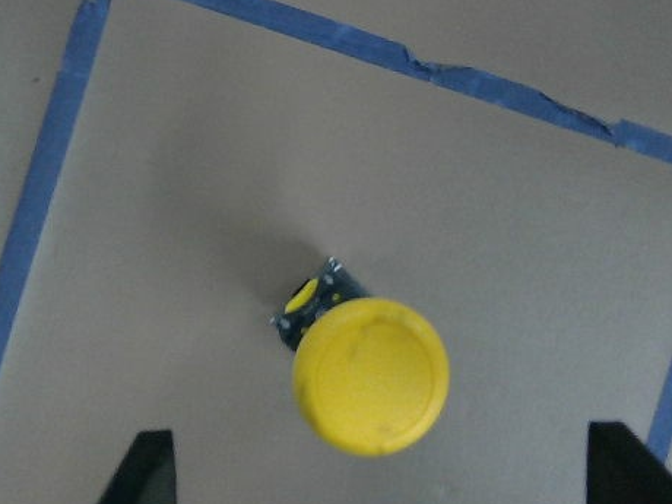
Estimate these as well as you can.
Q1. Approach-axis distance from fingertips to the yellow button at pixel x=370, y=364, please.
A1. about 0.009 metres

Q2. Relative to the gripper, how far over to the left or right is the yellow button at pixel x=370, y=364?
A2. left: 0.001 metres

